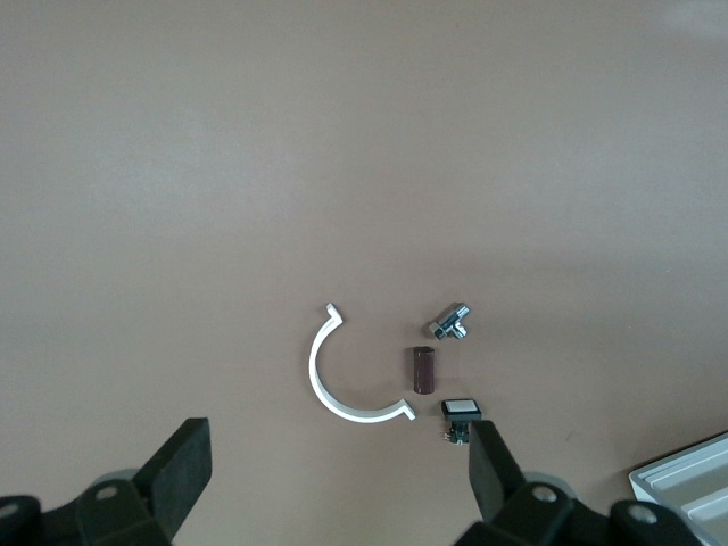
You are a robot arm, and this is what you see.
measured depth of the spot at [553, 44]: 576 millimeters
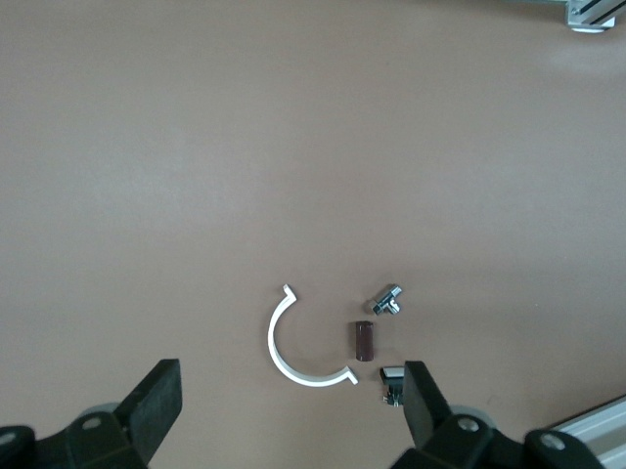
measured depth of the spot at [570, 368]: 667 millimeters
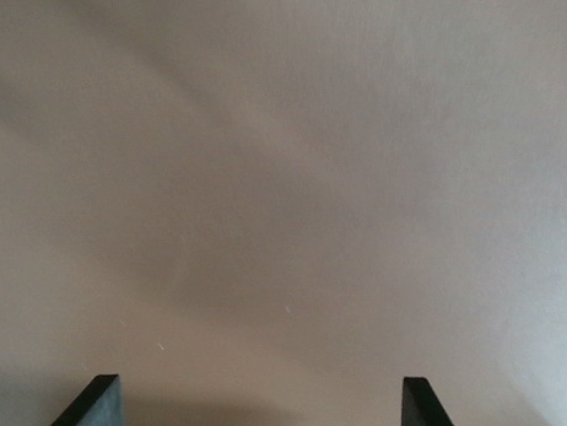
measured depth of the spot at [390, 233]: 303 millimeters
